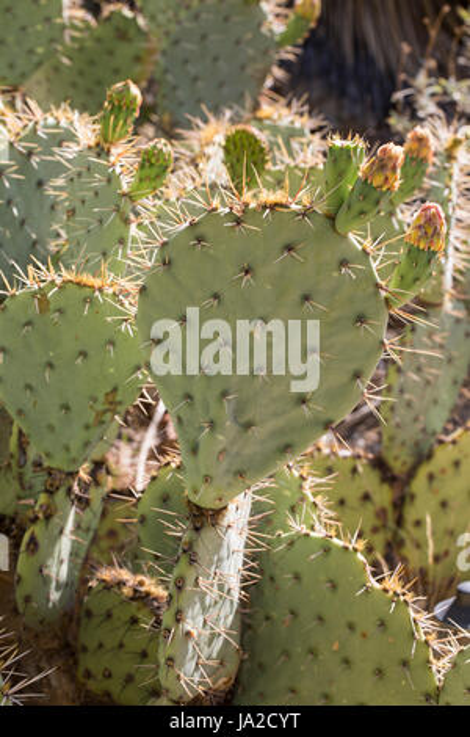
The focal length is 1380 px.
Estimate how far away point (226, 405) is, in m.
0.908
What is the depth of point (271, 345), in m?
0.896
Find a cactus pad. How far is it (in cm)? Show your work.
Location: (121, 637)
Edges: (119, 703), (122, 569)
Size in pixels = √((122 − 119)² + (703 − 569)²) = 134 px
Actual size ≈ 11.0 cm
Distance from the camera = focal length × actual size ÷ size in pixels = 1380 × 11.0 ÷ 134 = 113.3 cm
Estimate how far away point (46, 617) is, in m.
1.113
